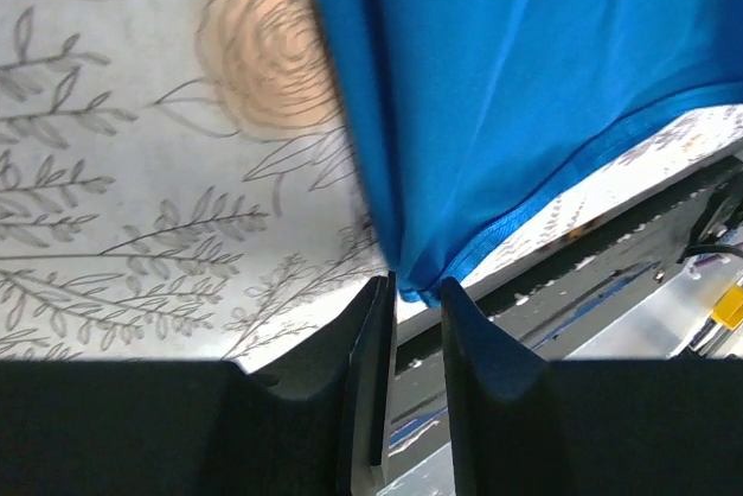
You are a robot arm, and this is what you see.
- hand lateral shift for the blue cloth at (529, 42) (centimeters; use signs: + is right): 3.1
